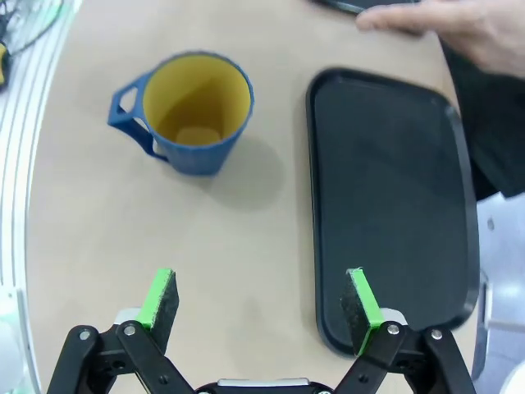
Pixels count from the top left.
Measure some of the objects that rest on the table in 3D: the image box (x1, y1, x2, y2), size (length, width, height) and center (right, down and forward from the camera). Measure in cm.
blue mug: [107, 52, 254, 176], [10.0, 7.8, 12.0], [-6.7, -6.4, 24.7] cm

